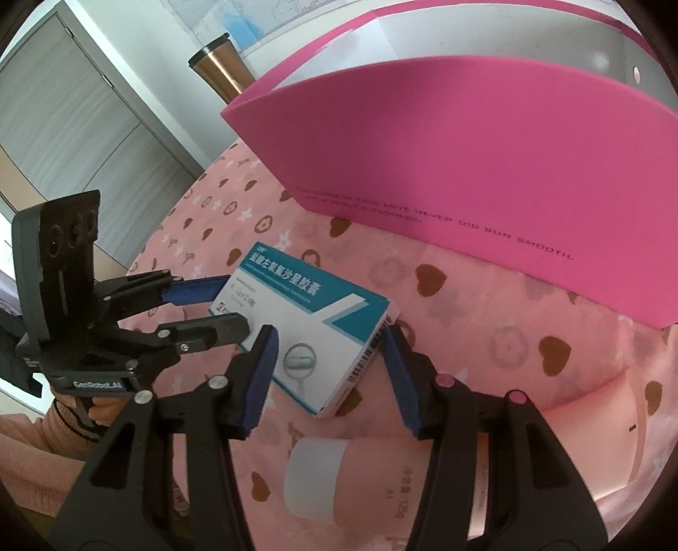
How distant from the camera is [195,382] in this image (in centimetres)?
16.6

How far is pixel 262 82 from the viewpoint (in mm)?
152

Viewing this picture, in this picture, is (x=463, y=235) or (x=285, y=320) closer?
(x=463, y=235)

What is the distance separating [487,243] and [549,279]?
0.040m

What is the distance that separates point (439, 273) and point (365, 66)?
0.107 m

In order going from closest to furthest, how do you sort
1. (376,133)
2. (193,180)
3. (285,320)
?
(376,133)
(285,320)
(193,180)

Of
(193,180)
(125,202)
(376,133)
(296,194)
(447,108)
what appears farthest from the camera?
(193,180)

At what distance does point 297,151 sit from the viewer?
0.136 metres

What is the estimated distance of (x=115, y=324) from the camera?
0.144 m

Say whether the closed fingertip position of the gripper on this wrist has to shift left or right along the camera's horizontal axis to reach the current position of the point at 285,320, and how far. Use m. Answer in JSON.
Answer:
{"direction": "left", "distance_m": 0.025}

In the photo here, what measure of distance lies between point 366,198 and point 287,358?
9.6 centimetres

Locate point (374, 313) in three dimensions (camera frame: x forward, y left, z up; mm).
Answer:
(118, -21, -22)

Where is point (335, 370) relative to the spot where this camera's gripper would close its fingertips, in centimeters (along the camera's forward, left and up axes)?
(-1.7, -0.2, -1.1)

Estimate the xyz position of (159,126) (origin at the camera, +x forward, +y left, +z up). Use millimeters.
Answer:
(981, 867, 712)

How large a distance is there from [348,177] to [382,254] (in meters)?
0.052

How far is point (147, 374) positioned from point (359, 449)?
10.0cm

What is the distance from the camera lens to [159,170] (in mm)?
1086

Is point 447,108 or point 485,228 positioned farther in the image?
point 485,228

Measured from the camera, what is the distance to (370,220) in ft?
0.538

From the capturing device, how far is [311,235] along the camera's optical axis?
0.637ft

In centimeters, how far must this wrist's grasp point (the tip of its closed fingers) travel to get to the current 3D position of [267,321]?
3.9

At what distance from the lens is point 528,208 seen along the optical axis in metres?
0.073

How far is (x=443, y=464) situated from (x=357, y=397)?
0.078 meters

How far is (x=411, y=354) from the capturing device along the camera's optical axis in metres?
0.090

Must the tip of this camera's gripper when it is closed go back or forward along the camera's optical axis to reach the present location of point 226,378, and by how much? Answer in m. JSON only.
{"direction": "back", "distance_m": 0.054}

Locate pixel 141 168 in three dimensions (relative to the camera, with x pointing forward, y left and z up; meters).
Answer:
(1.013, 0.958, 0.499)

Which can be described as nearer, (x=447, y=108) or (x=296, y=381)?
(x=447, y=108)
